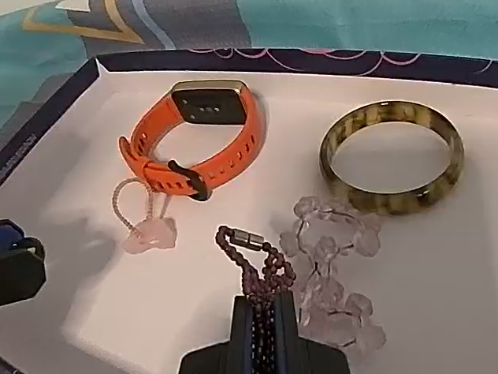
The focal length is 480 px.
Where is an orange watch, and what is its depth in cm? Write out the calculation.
Position in the image: (200, 102)
Edges: (147, 186), (248, 90)
Span in the image = √((248 - 147)² + (186 - 90)²) = 139 px
True span ≈ 6.6 cm
Depth = focal length · true span / span in the image = 480 · 6.6 / 139 = 22.8 cm
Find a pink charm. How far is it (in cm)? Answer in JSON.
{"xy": [152, 234], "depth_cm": 20.5}
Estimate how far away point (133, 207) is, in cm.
22.8
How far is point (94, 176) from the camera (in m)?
0.25
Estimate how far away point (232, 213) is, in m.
0.21
